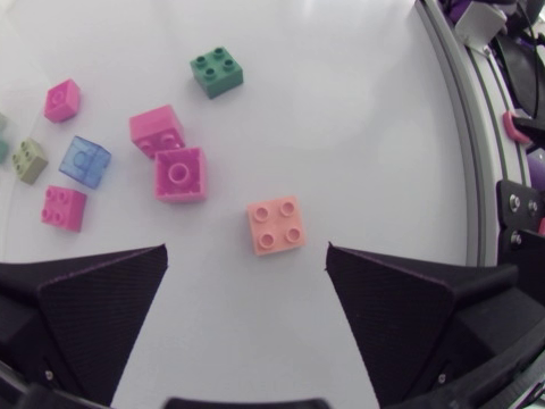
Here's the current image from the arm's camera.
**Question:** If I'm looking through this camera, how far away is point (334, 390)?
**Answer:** 15.4 cm

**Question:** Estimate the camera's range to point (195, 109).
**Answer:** 18.6 cm

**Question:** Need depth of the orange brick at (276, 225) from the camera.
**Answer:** 15.4 cm

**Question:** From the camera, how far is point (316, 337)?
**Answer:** 16.2 cm

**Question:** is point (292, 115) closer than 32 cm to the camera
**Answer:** Yes

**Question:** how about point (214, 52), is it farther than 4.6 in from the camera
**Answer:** Yes

